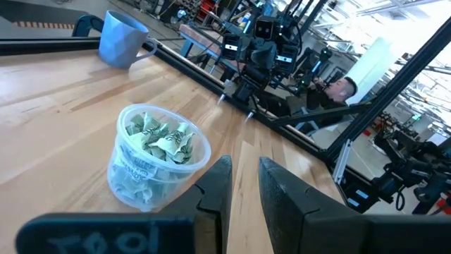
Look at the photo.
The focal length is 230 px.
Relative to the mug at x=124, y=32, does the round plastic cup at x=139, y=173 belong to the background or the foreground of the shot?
the foreground
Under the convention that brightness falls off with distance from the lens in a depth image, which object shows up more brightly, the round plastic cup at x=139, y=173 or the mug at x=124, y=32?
the round plastic cup
